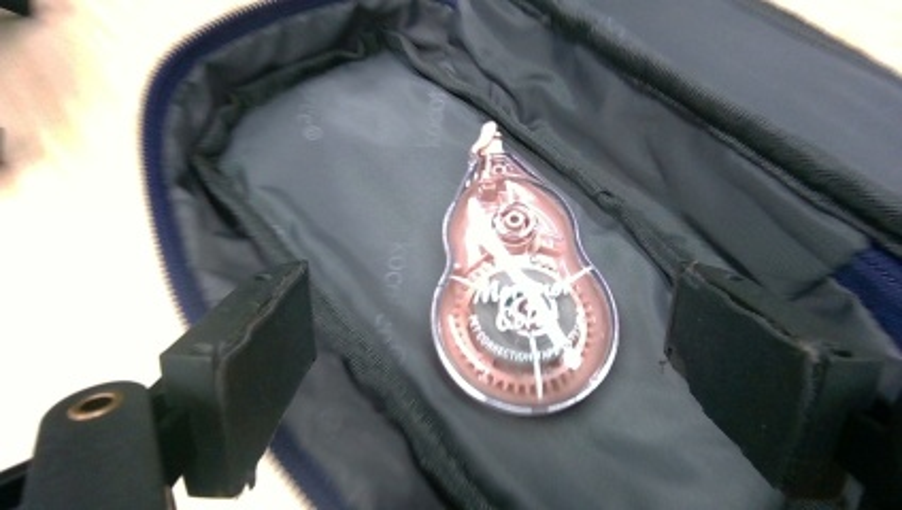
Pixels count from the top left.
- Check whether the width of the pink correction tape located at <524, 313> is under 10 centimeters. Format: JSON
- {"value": true}
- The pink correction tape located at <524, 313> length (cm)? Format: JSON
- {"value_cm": 7.7}
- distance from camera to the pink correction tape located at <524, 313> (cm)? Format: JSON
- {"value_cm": 13.9}
